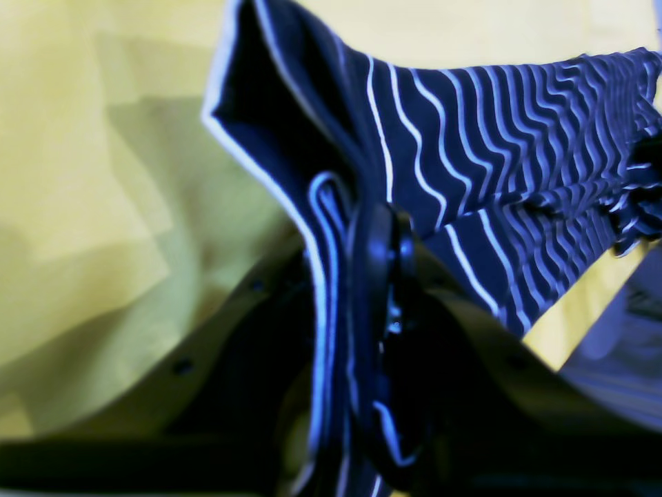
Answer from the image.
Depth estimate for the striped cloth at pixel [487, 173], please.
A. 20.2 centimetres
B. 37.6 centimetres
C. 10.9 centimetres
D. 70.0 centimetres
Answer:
A
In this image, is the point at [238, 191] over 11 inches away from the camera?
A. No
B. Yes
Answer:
A
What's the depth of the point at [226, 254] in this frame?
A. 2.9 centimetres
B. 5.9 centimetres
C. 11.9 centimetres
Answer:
C
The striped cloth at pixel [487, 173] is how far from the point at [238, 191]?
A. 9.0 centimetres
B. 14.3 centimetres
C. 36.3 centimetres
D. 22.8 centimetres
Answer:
B
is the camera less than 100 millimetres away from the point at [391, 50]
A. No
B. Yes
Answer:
A
